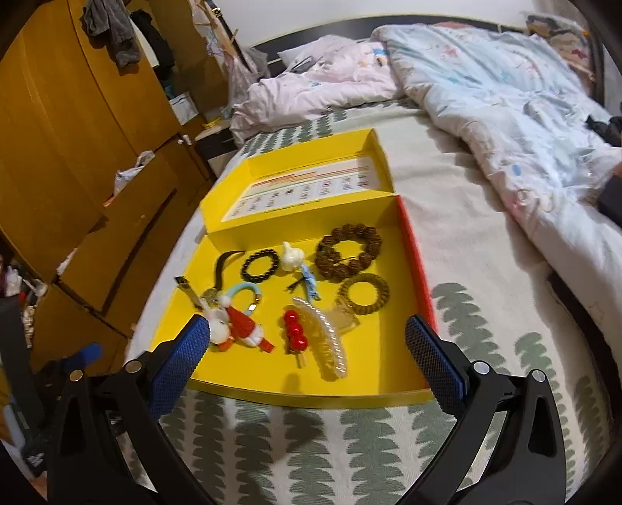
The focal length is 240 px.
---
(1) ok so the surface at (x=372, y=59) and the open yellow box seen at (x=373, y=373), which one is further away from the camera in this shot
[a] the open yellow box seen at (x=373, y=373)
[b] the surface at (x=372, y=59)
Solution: b
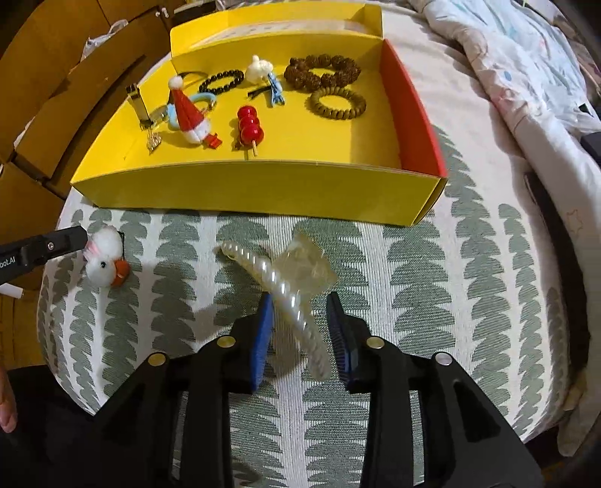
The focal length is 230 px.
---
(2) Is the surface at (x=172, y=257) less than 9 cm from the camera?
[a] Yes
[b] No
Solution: b
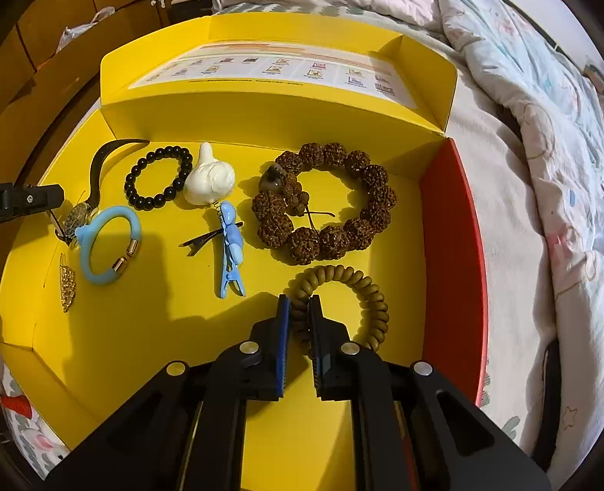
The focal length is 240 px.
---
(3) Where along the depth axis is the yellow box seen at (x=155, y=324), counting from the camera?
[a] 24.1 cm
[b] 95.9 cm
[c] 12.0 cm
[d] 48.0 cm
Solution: c
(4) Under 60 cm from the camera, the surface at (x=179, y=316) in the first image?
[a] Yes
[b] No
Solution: a
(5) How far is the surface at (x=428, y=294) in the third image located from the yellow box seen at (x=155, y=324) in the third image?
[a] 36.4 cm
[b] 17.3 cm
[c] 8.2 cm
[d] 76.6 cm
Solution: b
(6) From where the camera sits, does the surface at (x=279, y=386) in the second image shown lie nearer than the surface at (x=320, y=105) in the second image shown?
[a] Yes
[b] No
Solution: a
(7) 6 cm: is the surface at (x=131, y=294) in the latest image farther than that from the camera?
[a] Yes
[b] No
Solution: a
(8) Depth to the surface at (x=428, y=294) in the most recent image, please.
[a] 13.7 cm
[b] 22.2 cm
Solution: a
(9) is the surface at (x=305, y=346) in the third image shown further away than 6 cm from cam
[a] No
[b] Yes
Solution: b
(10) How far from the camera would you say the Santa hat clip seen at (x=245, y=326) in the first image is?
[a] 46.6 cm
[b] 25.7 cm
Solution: b
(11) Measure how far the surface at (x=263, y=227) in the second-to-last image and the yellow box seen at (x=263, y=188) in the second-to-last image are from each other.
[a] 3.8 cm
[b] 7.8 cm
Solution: a
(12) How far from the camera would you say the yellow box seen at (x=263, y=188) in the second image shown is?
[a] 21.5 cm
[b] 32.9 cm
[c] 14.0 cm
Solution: c
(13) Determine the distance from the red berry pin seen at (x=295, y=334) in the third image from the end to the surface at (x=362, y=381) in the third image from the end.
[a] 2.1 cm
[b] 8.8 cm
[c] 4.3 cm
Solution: b
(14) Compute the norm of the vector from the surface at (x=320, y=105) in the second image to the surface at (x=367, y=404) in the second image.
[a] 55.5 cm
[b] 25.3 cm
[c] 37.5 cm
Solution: b
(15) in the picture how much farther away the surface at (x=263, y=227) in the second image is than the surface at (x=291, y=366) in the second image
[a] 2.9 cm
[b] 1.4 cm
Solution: a
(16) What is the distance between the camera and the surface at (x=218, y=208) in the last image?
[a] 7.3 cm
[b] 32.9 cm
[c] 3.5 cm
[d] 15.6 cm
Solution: d
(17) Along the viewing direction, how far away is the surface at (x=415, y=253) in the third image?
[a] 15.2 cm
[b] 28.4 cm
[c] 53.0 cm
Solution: a
